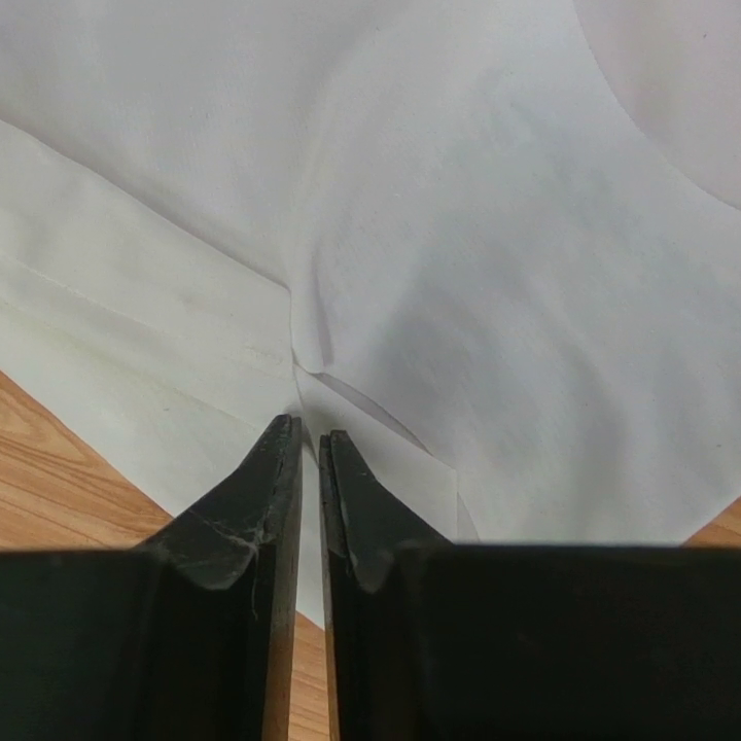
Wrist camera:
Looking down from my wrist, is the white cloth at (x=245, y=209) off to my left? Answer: yes
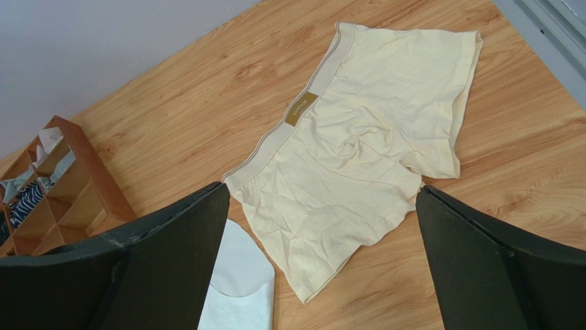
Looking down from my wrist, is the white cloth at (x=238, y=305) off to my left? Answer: yes
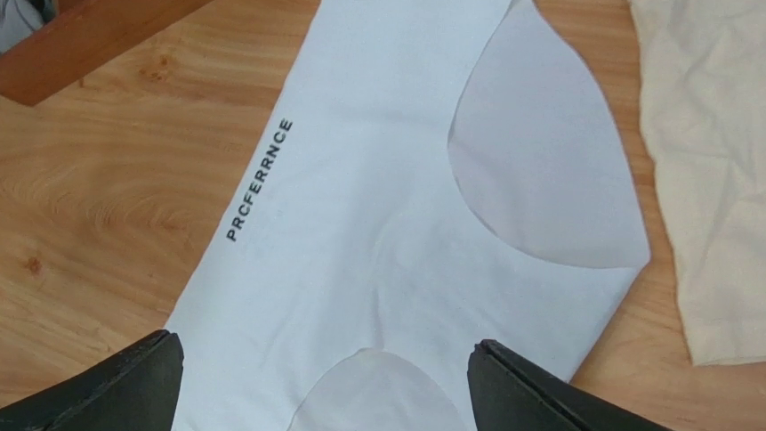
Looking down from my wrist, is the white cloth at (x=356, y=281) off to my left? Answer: no
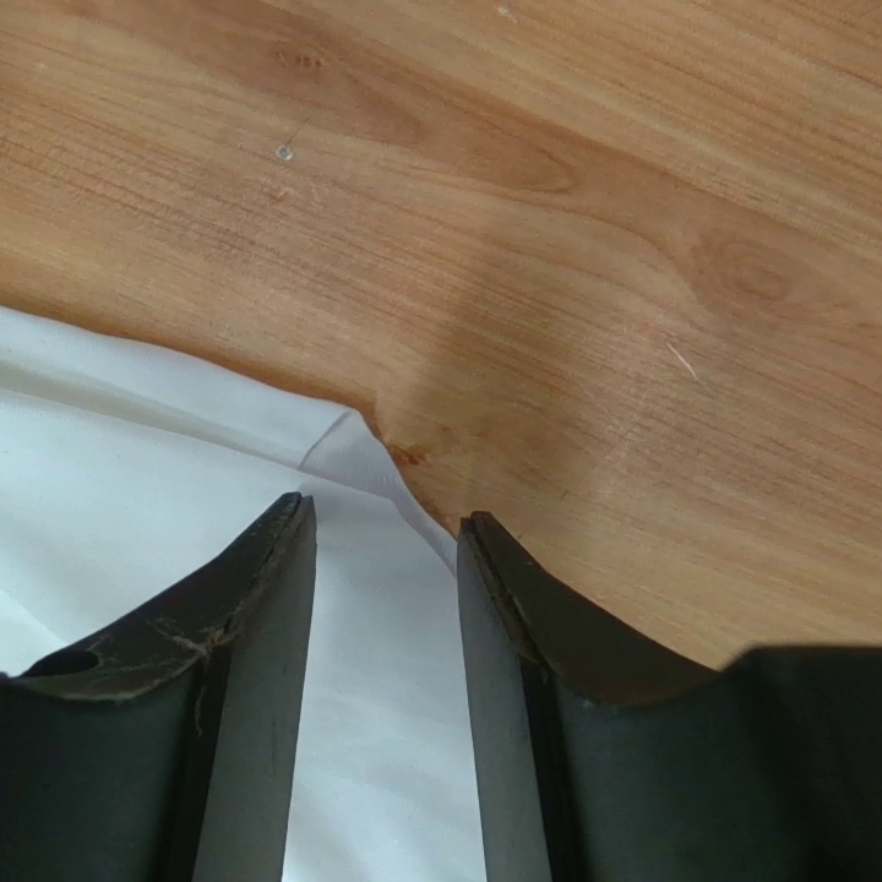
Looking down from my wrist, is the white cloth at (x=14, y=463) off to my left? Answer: yes
